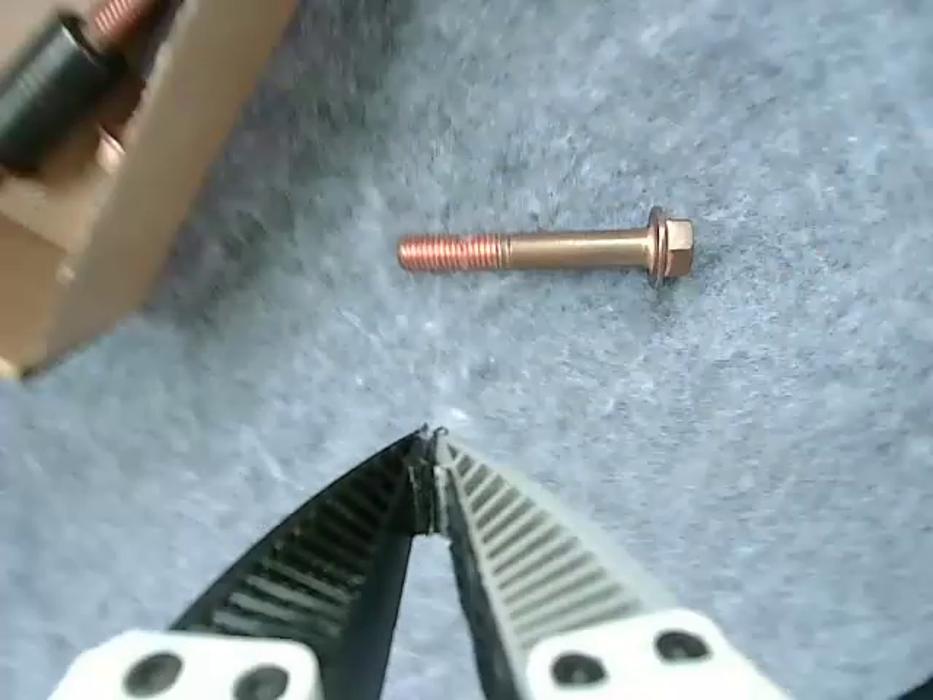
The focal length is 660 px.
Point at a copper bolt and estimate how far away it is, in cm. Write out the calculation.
Position in the image: (548, 250)
Endpoints: (398, 244), (693, 244)
Size in pixels = 693 - 398 = 295 px
True size: about 7.5 cm
Distance = focal length * true size / size in pixels = 660 * 7.5 / 295 = 16.8 cm
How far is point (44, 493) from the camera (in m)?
0.218
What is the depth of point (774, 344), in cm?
18.4
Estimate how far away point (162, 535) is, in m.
0.221
